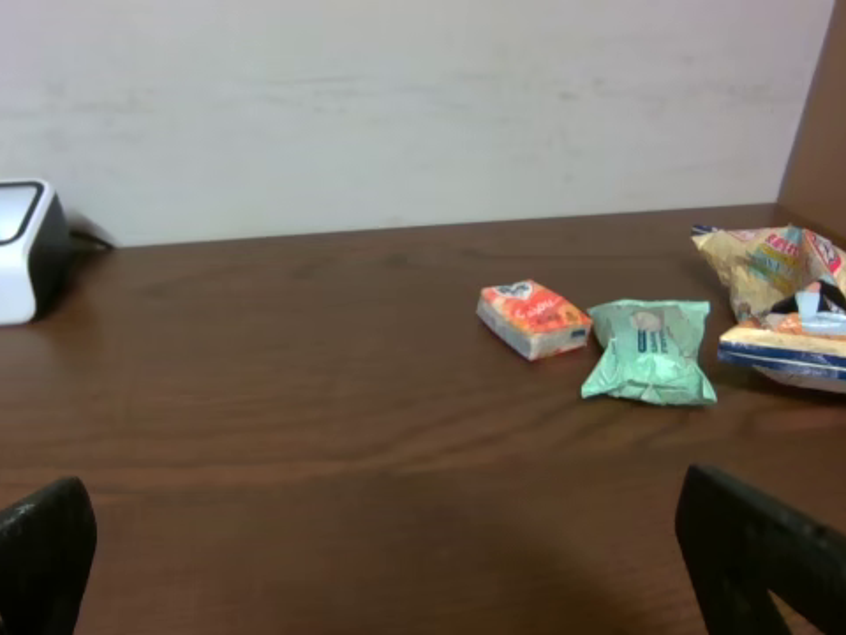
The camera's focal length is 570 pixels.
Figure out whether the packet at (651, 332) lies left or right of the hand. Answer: right
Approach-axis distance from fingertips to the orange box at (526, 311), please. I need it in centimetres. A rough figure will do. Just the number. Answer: 32
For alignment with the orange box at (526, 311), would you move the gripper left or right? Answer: right
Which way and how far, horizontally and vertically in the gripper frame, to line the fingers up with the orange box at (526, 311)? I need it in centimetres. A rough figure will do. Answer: 11 to the right / 10 down
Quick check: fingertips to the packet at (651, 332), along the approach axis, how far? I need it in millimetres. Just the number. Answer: 272
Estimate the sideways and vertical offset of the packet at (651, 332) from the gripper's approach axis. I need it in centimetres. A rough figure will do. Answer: 18 to the right / 10 down
